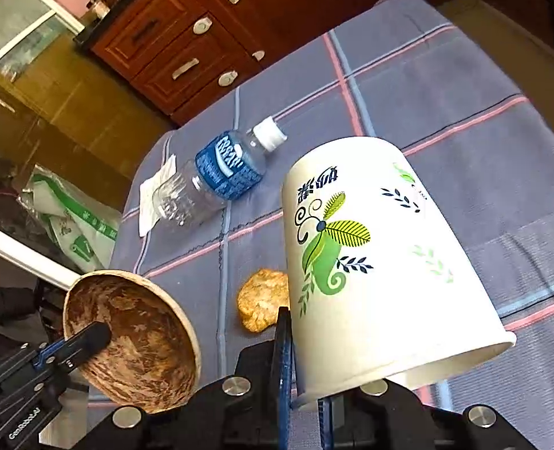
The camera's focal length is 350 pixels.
**Is the white paper cup at (376, 274) nearer to the camera than the grey-blue checked cloth at (507, 183), or the other way round?**
The white paper cup

**Pick the nearer of the surface at (353, 11) and the surface at (411, 310).**
The surface at (411, 310)

**From where the camera stands, is the surface at (438, 35) or the surface at (32, 50) closer?**
The surface at (438, 35)

**What's the camera-distance offset of the surface at (109, 6) beyond the surface at (411, 414)? In centimetres, please.**
About 109.4 centimeters

